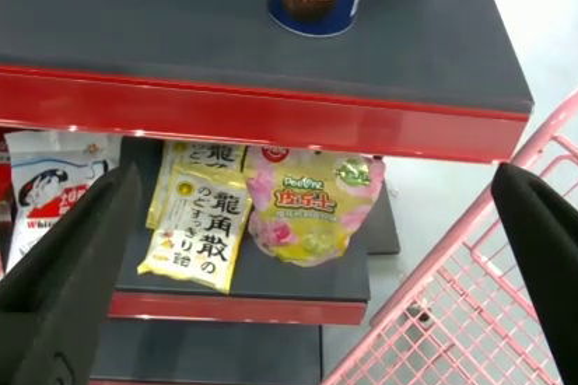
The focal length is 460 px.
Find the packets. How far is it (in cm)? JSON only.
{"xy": [203, 216], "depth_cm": 67.7}
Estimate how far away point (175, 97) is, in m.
0.290
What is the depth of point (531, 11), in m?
2.049
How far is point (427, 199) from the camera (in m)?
1.441
